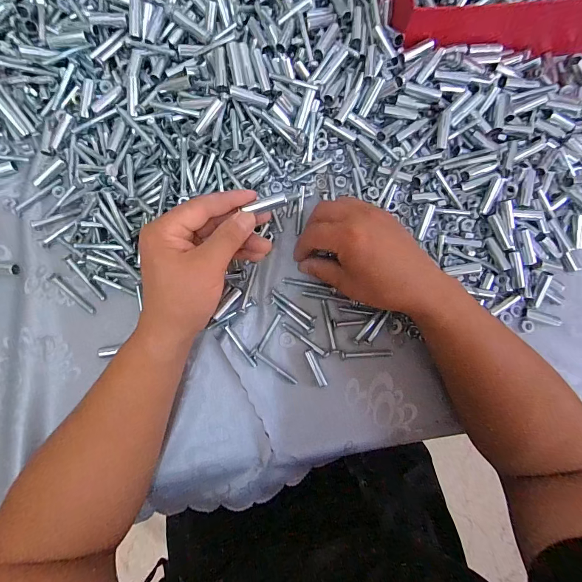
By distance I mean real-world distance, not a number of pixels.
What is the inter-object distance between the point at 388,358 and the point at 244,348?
0.493ft

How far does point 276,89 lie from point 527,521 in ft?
1.55

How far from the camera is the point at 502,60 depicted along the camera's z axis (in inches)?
15.33

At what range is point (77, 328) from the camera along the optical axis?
340mm

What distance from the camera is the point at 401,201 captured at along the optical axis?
0.38 metres

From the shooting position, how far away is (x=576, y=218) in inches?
14.80

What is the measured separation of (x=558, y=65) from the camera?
0.41m

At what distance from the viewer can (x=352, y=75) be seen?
36.0cm

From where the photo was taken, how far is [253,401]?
1.108 ft

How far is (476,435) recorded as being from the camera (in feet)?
1.08

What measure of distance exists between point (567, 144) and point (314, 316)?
1.123ft

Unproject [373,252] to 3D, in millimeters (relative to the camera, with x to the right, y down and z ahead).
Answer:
(68, -32, 281)

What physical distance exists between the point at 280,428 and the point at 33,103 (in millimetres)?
429

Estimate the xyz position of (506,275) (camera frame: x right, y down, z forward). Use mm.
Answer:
(229, -16, 361)

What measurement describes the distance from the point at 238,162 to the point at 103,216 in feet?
0.48

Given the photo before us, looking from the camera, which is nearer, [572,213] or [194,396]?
[194,396]

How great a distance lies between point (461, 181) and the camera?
36.5 centimetres

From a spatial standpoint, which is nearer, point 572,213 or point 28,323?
point 28,323

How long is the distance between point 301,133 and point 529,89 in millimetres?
269

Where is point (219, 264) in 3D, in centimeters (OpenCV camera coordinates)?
(-5.6, -2.1, 26.4)
